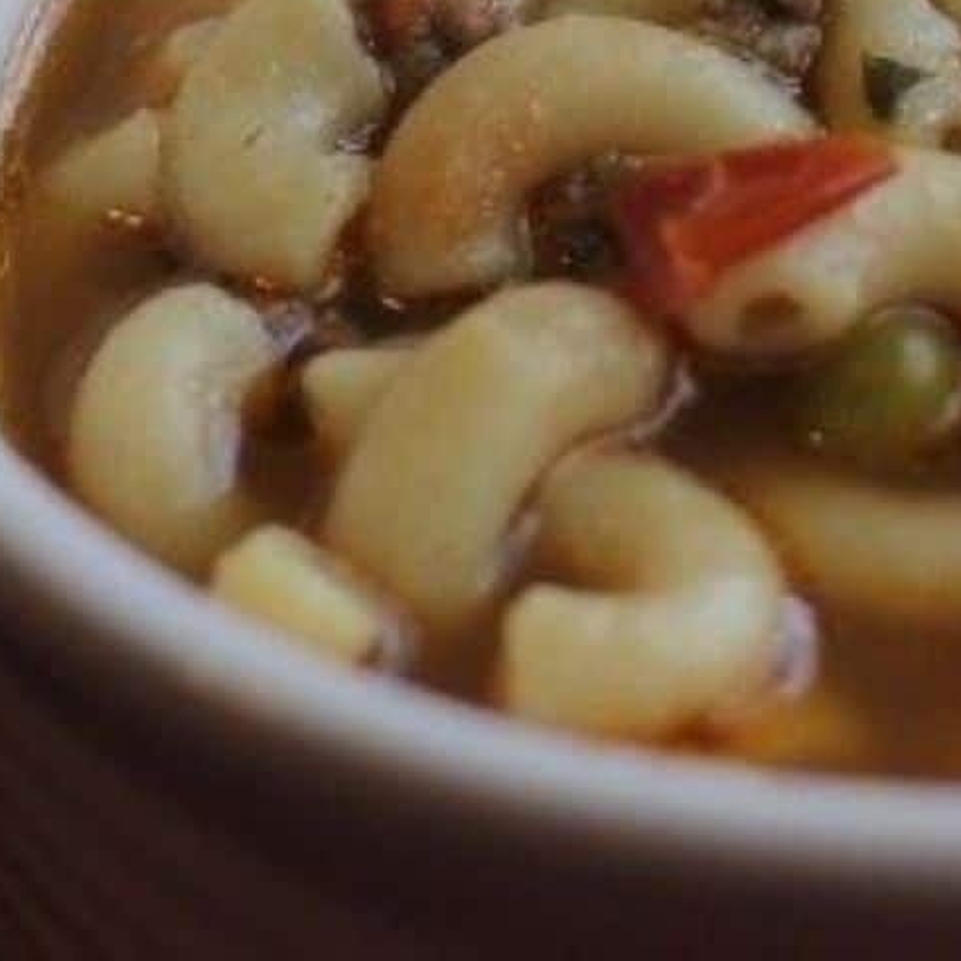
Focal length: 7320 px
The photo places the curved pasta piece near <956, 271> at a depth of 36.0 cm.
